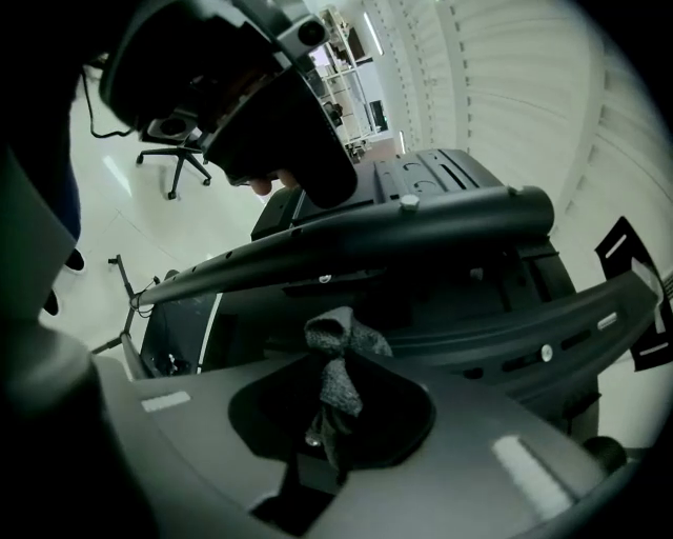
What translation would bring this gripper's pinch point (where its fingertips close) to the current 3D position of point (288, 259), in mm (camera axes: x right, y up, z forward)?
(-34, 62, 24)

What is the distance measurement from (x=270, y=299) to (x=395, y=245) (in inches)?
8.54

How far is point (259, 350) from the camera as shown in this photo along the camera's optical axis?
8.10 inches

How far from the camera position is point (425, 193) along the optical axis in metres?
0.18

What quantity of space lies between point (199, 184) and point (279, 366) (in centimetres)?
170.1

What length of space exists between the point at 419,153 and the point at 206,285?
1.347 ft

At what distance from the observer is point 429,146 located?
9.066 ft

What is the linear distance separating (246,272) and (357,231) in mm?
115

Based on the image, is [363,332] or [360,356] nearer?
[360,356]

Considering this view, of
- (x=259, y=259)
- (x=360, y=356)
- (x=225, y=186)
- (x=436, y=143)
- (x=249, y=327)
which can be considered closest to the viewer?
(x=360, y=356)

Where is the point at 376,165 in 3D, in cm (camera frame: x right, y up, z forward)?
(7.1, 18.8, 25.4)

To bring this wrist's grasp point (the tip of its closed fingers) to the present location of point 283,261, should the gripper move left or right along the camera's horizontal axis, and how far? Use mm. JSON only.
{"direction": "left", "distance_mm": 40}

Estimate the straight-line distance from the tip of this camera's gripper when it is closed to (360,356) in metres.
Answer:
0.03

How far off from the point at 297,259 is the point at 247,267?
59 mm

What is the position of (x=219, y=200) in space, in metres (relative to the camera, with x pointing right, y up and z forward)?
(-1.139, 0.667, 1.251)

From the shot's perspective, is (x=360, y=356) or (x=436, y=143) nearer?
(x=360, y=356)

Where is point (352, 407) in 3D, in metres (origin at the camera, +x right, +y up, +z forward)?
(0.008, -0.077, 0.072)

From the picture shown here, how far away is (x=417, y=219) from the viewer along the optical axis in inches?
3.94

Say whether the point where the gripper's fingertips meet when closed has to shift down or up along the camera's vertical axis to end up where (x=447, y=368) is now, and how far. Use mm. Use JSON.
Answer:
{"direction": "down", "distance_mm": 27}

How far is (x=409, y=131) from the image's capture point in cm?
330.5

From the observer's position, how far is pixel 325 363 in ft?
0.31

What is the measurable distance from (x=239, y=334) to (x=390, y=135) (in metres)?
5.88

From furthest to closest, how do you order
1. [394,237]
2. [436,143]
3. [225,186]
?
[436,143] > [225,186] > [394,237]

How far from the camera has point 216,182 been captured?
1194 millimetres

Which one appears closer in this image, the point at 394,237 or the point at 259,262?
the point at 394,237

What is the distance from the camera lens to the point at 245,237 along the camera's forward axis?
1607 millimetres

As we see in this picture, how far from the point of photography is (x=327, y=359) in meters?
0.10
